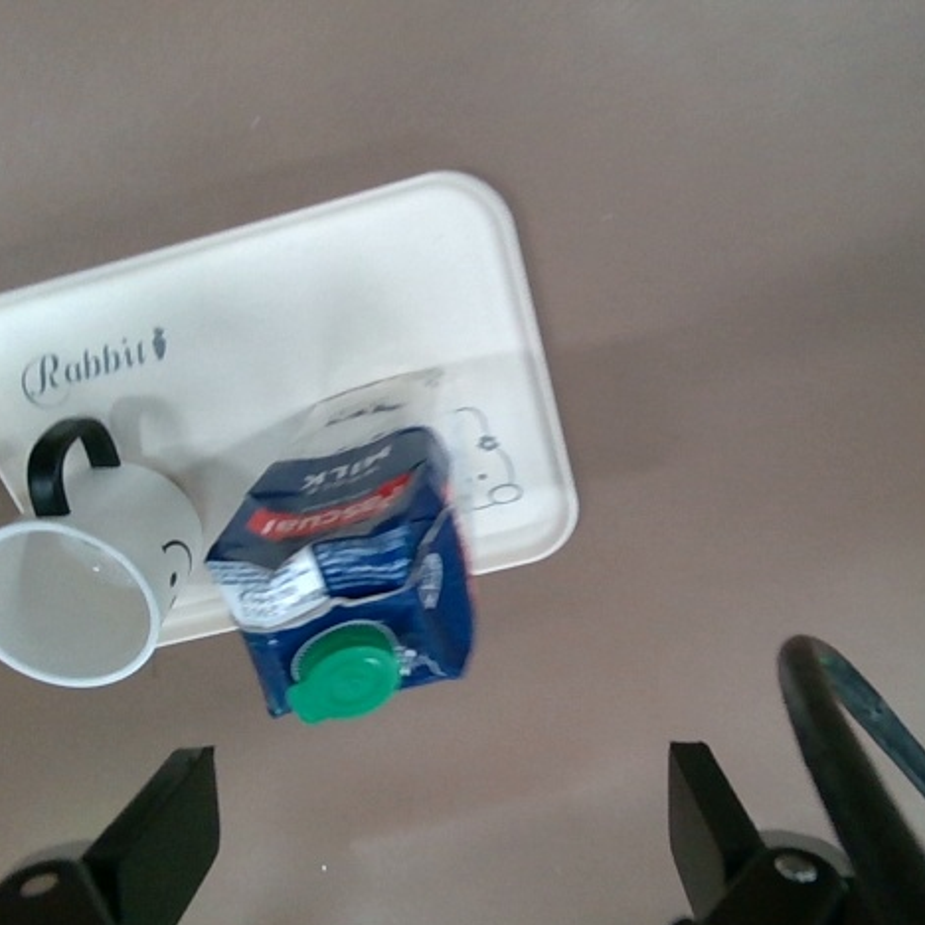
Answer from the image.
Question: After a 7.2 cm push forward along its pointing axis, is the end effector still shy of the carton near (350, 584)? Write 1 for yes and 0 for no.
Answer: 1

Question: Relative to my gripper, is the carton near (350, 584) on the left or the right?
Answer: left

